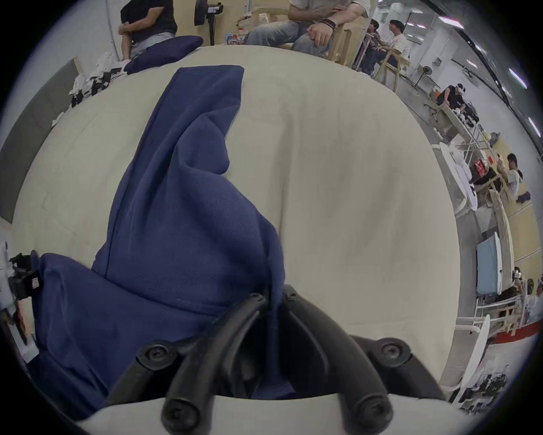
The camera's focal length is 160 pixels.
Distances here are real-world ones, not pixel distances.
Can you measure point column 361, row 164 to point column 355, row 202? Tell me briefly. They're about 0.062 meters apart.
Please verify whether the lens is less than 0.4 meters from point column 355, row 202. Yes.
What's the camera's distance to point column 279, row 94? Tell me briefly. Estimated at 0.216 meters.
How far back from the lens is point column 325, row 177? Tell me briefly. Looks like 0.163 meters.
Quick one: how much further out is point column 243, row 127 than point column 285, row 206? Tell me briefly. Roughly 0.030 meters farther from the camera.
